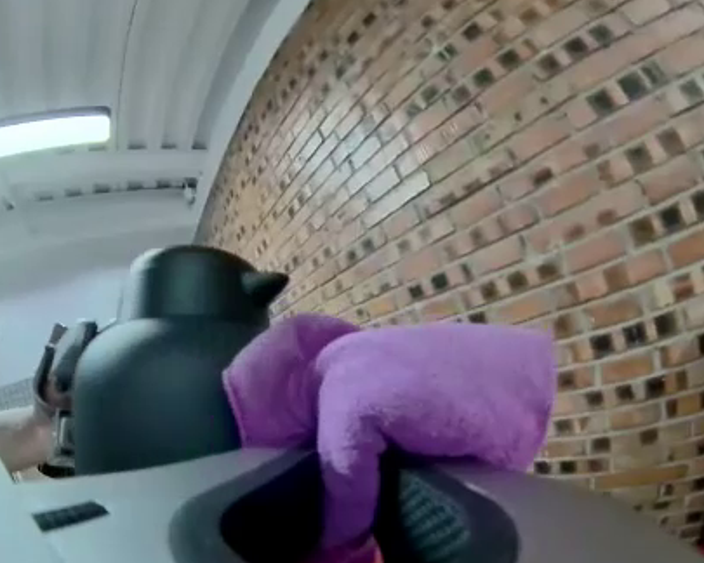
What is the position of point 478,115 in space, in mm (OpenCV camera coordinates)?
(280, -372, 499)

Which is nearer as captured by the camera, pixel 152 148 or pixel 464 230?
pixel 464 230

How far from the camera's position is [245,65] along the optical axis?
3.622ft

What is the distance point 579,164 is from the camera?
1.264 feet

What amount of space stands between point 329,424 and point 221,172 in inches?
70.40

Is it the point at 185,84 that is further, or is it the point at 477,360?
the point at 185,84

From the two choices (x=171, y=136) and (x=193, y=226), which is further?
(x=193, y=226)

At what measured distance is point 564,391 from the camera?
0.454 m

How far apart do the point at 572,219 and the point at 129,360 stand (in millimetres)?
636

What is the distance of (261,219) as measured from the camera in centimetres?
121.8

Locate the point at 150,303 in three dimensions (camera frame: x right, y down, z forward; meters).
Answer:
(-0.106, 0.010, 0.118)

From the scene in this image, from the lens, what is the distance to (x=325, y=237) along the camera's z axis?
91.4cm

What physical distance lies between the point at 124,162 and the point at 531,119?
88.97 inches

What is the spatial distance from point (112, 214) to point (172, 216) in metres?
0.495

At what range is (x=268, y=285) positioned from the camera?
15.6cm

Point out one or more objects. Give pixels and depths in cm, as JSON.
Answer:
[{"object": "kettle", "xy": [153, 372], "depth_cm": 9.1}, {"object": "cloth", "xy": [395, 391], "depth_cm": 8.6}]

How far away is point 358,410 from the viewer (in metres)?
0.084

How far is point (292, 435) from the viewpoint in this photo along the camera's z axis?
0.094 meters
